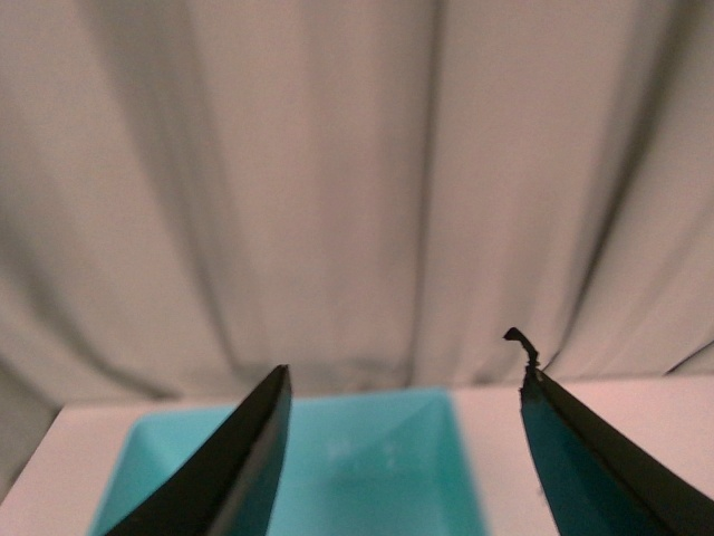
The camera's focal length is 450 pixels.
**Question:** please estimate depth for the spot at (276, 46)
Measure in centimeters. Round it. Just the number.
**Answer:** 22

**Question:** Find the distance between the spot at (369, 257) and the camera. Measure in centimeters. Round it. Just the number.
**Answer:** 31

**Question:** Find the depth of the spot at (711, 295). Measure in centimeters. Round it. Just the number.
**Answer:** 34

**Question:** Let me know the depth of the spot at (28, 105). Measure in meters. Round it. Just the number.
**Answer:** 0.23

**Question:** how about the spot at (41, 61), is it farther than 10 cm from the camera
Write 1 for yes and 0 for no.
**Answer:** 1

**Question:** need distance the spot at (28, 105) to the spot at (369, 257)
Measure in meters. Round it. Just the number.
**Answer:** 0.21

